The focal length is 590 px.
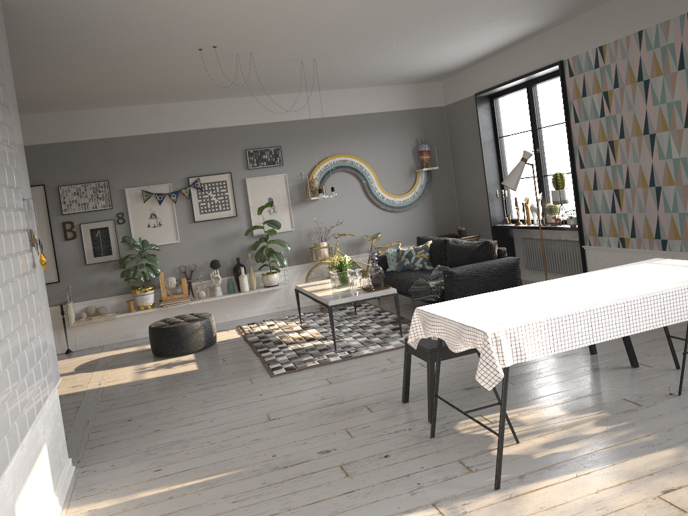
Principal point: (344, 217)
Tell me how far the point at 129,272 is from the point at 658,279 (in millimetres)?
5917

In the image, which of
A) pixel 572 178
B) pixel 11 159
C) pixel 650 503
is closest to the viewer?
pixel 650 503

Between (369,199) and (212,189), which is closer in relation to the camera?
(212,189)

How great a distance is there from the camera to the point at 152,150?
25.6 ft

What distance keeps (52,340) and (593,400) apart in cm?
344

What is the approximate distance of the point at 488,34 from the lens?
21.0 feet

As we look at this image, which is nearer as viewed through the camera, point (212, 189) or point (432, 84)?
point (212, 189)

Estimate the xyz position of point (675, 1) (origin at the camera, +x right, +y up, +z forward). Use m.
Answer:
(2.80, 1.82, 5.02)

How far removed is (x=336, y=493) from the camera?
3.06m

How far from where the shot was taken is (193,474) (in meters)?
3.51

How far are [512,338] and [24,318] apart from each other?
2477 mm

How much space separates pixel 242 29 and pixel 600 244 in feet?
13.9

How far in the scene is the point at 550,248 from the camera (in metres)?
7.40

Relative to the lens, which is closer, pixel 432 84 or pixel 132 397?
pixel 132 397

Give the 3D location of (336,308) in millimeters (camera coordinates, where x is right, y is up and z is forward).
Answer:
(-93, -1196, 7843)

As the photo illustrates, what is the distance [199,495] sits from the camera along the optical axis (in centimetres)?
324

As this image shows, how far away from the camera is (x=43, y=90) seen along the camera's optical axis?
6.20m

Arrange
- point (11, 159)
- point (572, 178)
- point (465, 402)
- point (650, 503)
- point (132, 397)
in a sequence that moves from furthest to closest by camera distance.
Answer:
point (572, 178), point (132, 397), point (465, 402), point (11, 159), point (650, 503)

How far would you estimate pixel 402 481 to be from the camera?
10.1 feet

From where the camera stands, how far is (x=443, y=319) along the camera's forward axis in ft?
10.5

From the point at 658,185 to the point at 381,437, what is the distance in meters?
3.61

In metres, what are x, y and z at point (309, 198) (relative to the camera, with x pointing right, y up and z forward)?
(-0.48, 0.26, 8.25)

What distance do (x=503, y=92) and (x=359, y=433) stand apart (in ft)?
18.1
